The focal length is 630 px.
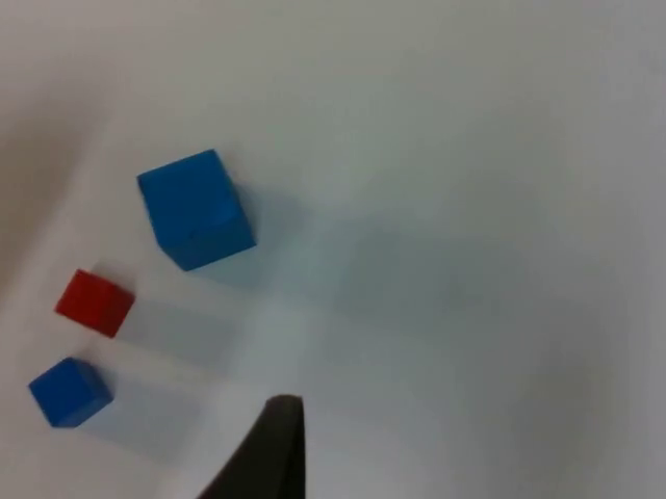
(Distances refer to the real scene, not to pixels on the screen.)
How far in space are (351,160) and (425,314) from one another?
0.382 ft

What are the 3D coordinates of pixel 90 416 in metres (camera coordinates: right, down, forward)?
(-0.144, 0.089, 0.380)

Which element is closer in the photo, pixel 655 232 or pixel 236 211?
pixel 236 211

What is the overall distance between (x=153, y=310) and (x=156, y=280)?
0.065ft

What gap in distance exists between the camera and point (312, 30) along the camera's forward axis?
1.515ft

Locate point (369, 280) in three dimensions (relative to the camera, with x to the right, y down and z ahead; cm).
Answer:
(2.4, 0.8, 40.0)

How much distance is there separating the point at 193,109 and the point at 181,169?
88mm

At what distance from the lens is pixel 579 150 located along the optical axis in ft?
1.379

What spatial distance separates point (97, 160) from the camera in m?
0.437

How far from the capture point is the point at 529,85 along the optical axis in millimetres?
438

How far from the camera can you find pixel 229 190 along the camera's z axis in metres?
0.371

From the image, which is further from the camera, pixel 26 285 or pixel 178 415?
pixel 26 285

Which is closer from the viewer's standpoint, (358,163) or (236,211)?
(236,211)

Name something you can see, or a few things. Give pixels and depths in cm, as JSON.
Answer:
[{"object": "small blue block", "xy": [68, 392], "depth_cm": 36.2}, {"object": "small red block", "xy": [95, 304], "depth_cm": 37.6}, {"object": "blue cube", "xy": [195, 208], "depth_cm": 36.7}]

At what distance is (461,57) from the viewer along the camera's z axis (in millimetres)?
448

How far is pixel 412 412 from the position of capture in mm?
373

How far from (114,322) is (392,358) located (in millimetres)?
172

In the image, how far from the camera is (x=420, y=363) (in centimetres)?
38.1
